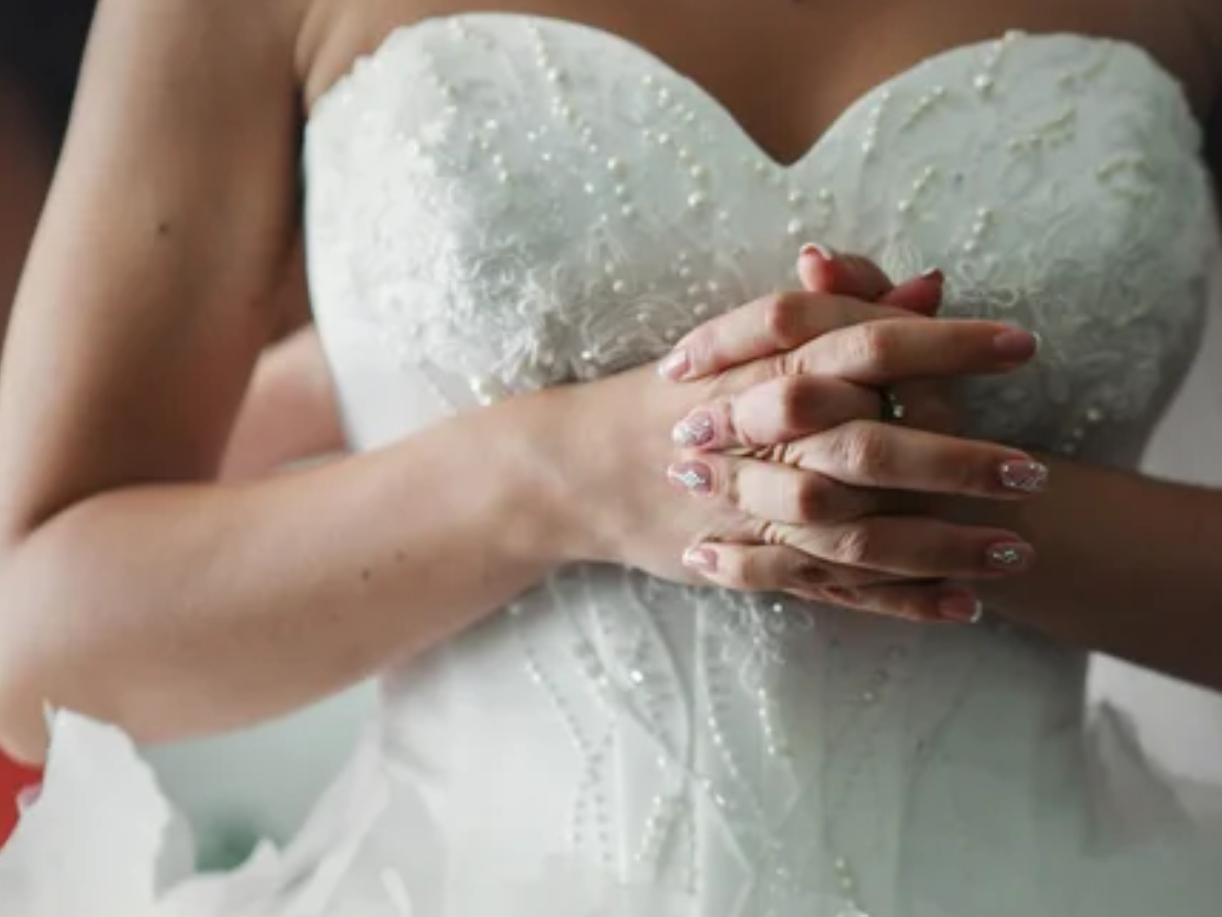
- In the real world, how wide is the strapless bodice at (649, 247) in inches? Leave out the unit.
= 11.0
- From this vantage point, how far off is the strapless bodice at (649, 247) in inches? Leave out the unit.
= 37.9
